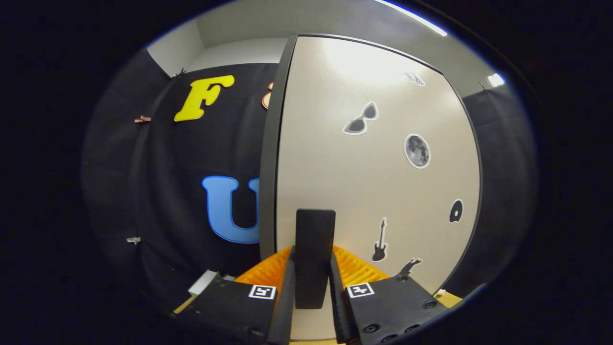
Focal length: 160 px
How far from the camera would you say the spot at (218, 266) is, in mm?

The depth is 466 millimetres.

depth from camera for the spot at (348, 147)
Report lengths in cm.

The camera is 13.7 centimetres from the spot at (348, 147).

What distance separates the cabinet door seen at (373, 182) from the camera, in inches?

The cabinet door seen at (373, 182) sits about 5.4 inches away.

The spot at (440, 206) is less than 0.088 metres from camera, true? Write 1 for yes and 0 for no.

0

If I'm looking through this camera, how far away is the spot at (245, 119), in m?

0.544 metres from the camera.

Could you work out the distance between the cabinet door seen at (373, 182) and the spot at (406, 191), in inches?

It comes to 1.6 inches.

